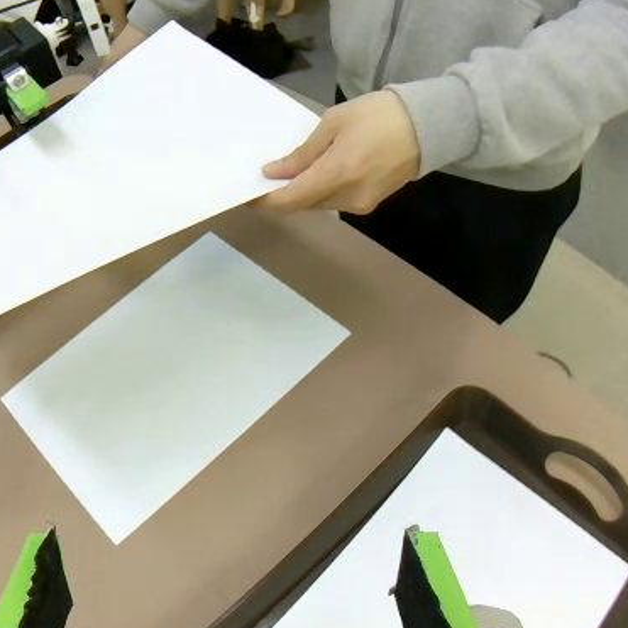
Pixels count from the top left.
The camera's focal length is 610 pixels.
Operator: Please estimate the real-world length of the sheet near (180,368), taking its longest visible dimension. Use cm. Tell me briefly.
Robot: Around 29.3 centimeters long.
